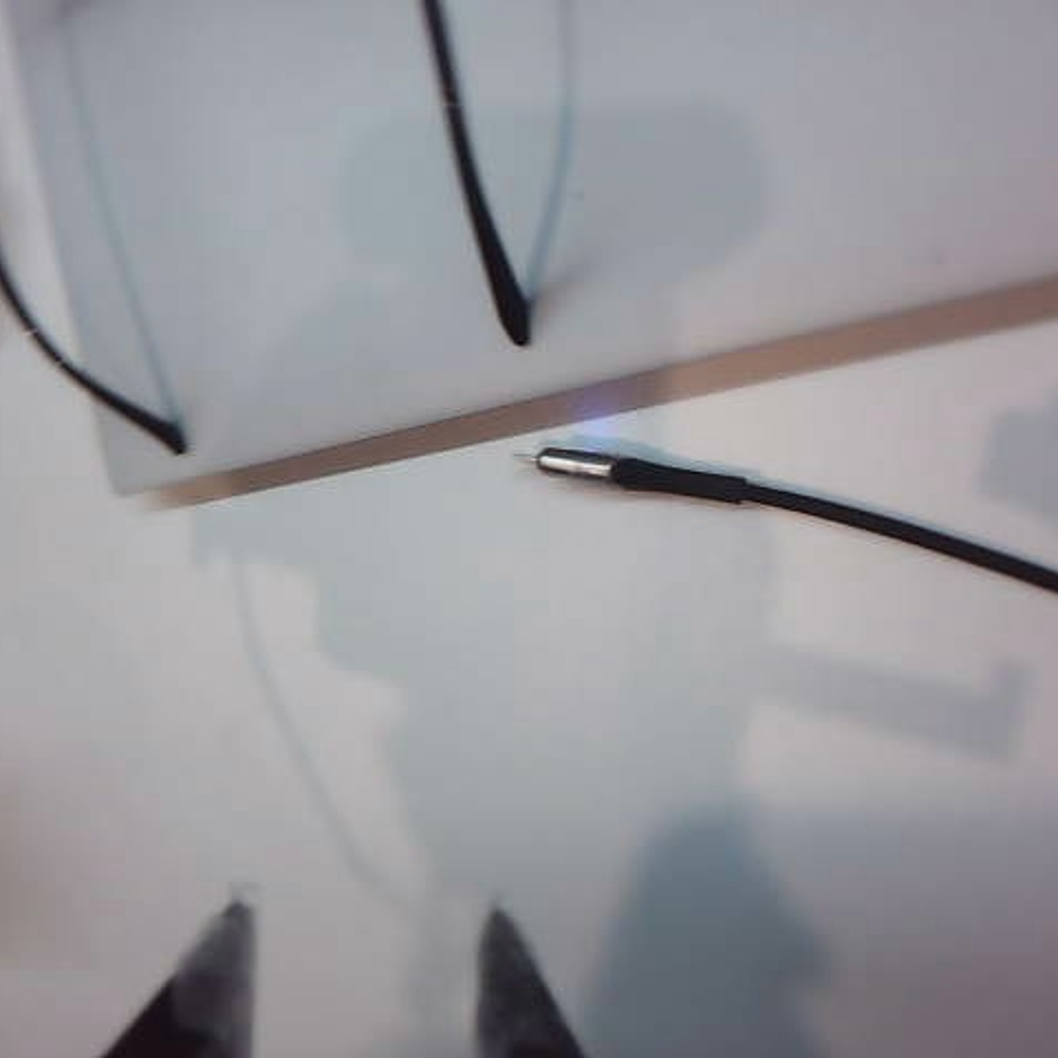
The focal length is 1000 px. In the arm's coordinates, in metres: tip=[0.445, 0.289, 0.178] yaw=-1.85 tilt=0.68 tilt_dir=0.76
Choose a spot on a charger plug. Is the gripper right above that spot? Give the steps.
Charger plug: at (580, 463)
Where the gripper would land: (807, 596)
Error right in the picture ≈ -0.050 m
Error up in the picture ≈ 0.022 m
Picture right, in the arm's axes = (cos(yaw), sin(yaw)) = (cos(-1.85), sin(-1.85)) = (-0.276, -0.961)
Picture up, in the arm's axes = (-sin(yaw), cos(yaw)) = (0.961, -0.276)
Move = error right × picture right + error up × picture up = -0.050 × (-0.276, -0.961) + 0.022 × (0.961, -0.276) = (0.035, 0.042) m
New position = tip + move = (0.445, 0.289) + (0.035, 0.042) = (0.480, 0.331) m
Length of the move = √(0.035² + 0.042²) = 0.055 m
Lined up (within 0.02 m)? 0.055 ≥ 0.02, so no
